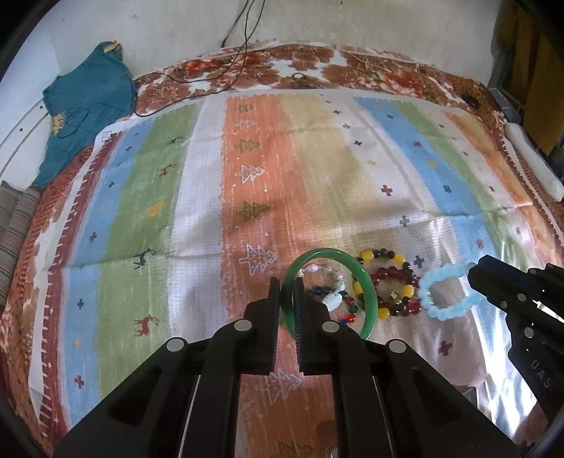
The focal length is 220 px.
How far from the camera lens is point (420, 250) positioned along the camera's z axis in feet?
0.776

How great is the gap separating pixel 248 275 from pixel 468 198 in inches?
15.55

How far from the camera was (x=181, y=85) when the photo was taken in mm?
495

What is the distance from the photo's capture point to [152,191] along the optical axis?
286 millimetres

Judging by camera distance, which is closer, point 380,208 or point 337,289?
point 337,289

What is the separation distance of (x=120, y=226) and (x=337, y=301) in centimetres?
31.1

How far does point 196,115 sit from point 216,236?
0.316 metres

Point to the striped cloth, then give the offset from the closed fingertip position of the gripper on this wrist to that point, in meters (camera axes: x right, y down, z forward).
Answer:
(197, 183), offset (-0.127, -0.105, 0.161)

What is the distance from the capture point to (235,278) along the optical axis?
0.224 meters

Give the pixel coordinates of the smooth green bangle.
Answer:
(366, 282)

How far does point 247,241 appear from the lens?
0.247 m

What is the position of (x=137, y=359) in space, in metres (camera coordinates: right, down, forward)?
(-0.162, 0.139, 0.164)

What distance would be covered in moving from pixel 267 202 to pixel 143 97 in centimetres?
60.7

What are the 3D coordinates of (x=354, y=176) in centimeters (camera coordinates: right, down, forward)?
(10.1, -8.2, 29.9)

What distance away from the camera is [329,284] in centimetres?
22.2

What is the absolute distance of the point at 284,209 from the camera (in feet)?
0.883

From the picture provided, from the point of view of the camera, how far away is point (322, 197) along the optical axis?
27.9cm

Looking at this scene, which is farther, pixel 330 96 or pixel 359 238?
pixel 330 96

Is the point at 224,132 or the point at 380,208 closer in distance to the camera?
the point at 380,208
